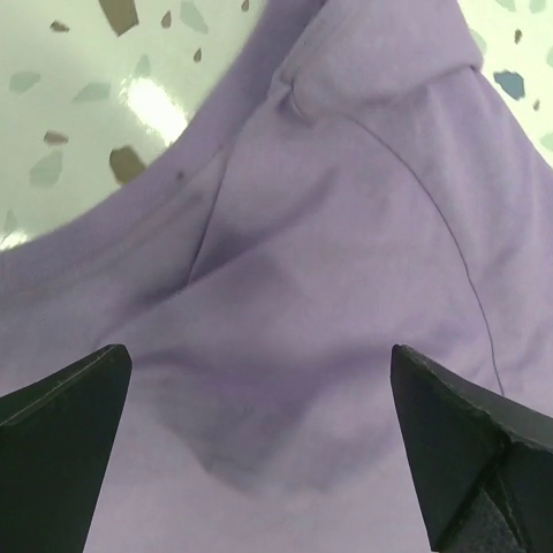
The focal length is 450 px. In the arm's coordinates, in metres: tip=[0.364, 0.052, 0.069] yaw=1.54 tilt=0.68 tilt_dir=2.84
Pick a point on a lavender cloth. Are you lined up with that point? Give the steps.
Lavender cloth: at (363, 206)
Where the gripper would land if lowered vertically: (234, 308)
Gap right in the picture: about 0.062 m
Gap up in the picture: about 0.047 m
Picture right, in the arm's axes = (cos(yaw), sin(yaw)) = (cos(1.54), sin(1.54)) = (0.031, 1.000)
Picture up, in the arm's axes = (-sin(yaw), cos(yaw)) = (-1.000, 0.031)
Move = gap right * picture right + gap up * picture up = 0.062 * (0.031, 1.000) + 0.047 * (-1.000, 0.031) = (-0.045, 0.063) m
Goal = tip + move = (0.364, 0.052) + (-0.045, 0.063) = (0.319, 0.115) m
Distance to move = sqrt((-0.045)^2 + 0.063^2) = 0.077 m
Lined up (within 0.02 m)? 0.077 >= 0.02, so no
